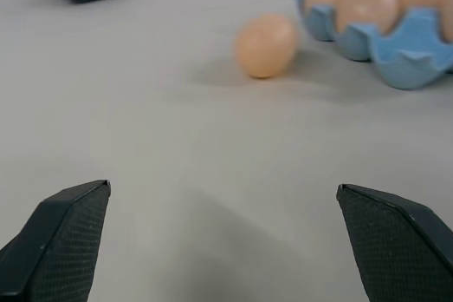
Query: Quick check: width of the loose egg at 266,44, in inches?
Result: 1.7 inches
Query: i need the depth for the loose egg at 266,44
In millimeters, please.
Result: 224 millimeters
